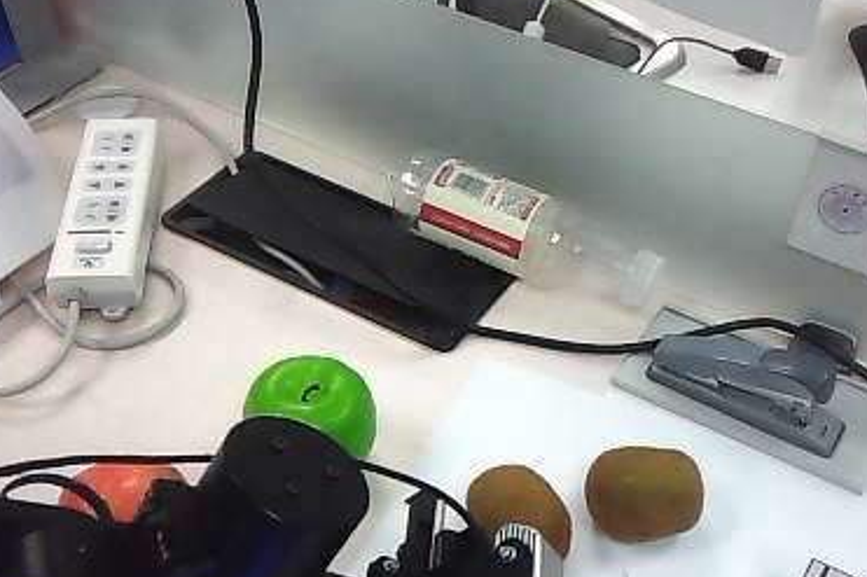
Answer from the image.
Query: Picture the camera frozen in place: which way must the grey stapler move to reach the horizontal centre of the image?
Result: left
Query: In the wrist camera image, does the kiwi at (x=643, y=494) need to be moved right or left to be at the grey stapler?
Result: right
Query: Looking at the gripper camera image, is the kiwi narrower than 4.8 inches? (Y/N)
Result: Y
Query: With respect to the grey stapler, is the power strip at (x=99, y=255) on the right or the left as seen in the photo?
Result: left
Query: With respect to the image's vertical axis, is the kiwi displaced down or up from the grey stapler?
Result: down
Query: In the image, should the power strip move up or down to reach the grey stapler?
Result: down
